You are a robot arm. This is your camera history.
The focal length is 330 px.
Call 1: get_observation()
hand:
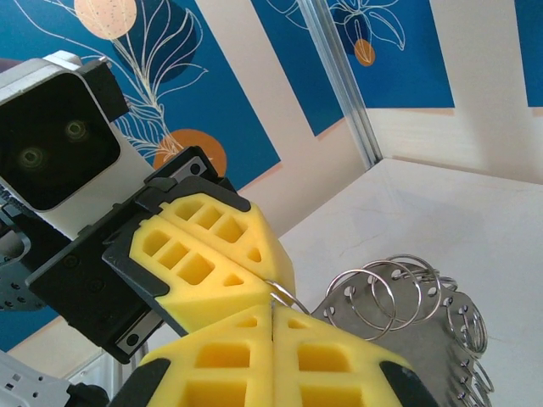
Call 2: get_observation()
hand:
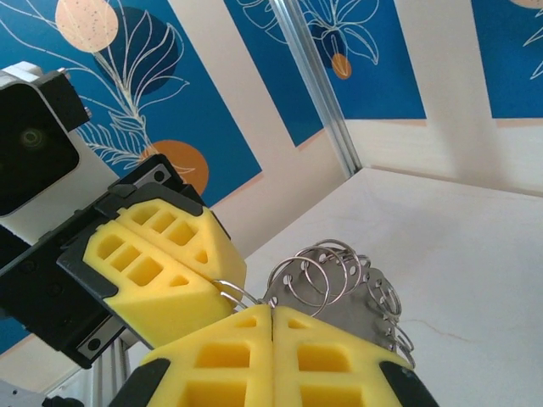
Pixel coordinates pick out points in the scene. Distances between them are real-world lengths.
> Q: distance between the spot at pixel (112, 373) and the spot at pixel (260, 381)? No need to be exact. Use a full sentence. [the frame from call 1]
The 3D distance between the spot at pixel (112, 373) and the spot at pixel (260, 381) comes to 73 cm.
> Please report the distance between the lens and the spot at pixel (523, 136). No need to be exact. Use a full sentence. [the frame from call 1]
The estimated depth of the spot at pixel (523, 136) from the camera is 53 cm.
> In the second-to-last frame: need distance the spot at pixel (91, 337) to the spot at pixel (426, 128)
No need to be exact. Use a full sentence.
In the real scene, the spot at pixel (91, 337) and the spot at pixel (426, 128) are separated by 72 cm, point to point.
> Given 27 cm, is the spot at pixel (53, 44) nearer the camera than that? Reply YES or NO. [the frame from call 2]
NO.
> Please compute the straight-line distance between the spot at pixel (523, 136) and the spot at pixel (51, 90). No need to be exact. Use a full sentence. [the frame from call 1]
A straight line from the spot at pixel (523, 136) to the spot at pixel (51, 90) would be 64 cm long.
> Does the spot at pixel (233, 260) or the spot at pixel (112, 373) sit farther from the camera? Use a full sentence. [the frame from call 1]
Between the spot at pixel (233, 260) and the spot at pixel (112, 373), the more distant from the lens is the spot at pixel (112, 373).
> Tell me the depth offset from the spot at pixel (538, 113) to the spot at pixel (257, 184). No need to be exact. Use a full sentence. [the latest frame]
The depth of the spot at pixel (257, 184) minus the depth of the spot at pixel (538, 113) comes out to 35 cm.
